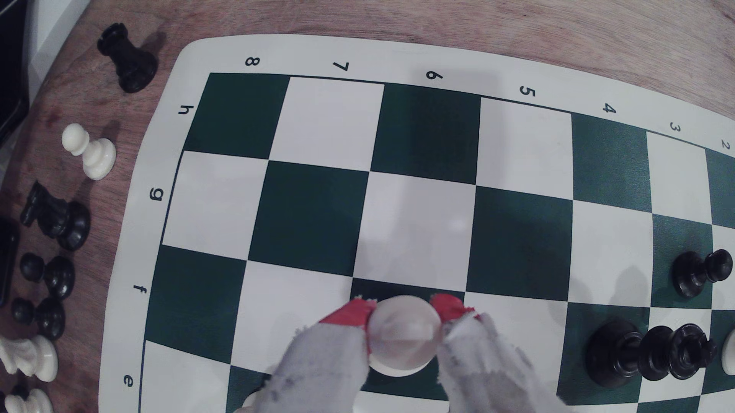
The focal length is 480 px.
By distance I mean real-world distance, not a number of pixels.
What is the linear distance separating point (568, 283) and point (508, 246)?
0.026 meters

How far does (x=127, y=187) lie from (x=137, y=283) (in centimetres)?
4.1

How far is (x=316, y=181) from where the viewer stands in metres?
0.163

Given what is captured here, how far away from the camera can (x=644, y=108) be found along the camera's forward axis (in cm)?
17.1

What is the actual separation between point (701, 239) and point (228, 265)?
0.185 metres

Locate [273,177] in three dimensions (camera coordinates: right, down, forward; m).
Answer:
(-0.040, -0.014, 0.163)

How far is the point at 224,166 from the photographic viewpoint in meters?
0.165

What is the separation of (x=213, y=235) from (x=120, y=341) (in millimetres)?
58

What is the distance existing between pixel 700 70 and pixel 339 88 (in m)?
0.185

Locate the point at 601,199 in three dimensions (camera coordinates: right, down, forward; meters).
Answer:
(0.080, -0.006, 0.160)

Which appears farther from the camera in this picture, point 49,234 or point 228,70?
point 228,70

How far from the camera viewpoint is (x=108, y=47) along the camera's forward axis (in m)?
0.148

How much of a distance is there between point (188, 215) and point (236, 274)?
30mm

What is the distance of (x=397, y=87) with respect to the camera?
0.173 m

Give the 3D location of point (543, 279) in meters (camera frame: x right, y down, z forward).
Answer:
(0.053, 0.022, 0.152)

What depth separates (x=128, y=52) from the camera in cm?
16.1

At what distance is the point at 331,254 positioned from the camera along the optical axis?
155 mm

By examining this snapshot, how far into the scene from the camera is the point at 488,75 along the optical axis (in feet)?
0.573

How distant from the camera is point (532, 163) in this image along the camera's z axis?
16.4cm

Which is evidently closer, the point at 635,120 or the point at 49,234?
the point at 49,234
